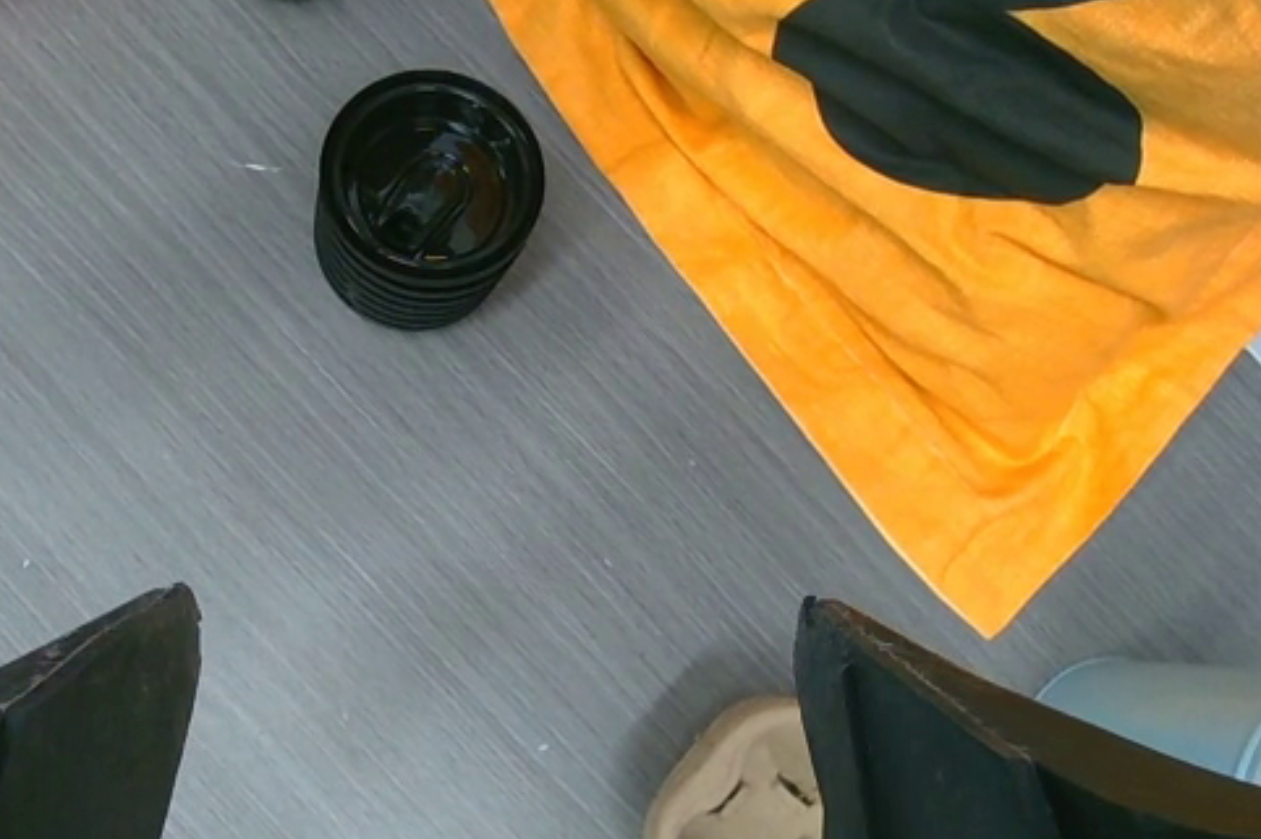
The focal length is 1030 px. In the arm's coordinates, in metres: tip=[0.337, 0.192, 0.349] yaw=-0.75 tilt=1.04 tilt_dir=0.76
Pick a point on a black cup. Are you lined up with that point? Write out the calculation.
Black cup: at (430, 199)
Going straight down, the gripper lands at: (429, 652)
Error right in the picture ~ -0.006 m
Error up in the picture ~ 0.183 m
Picture right, in the arm's axes = (cos(yaw), sin(yaw)) = (cos(-0.75), sin(-0.75)) = (0.732, -0.682)
Picture up, in the arm's axes = (-sin(yaw), cos(yaw)) = (0.682, 0.732)
Move = error right * picture right + error up * picture up = -0.006 * (0.732, -0.682) + 0.183 * (0.682, 0.732) = (0.120, 0.138) m
New position = tip + move = (0.337, 0.192) + (0.120, 0.138) = (0.457, 0.330) m
Distance to move = sqrt(0.120**2 + 0.138**2) = 0.183 m
Lined up (within 0.02 m)? 0.183 >= 0.02, so no
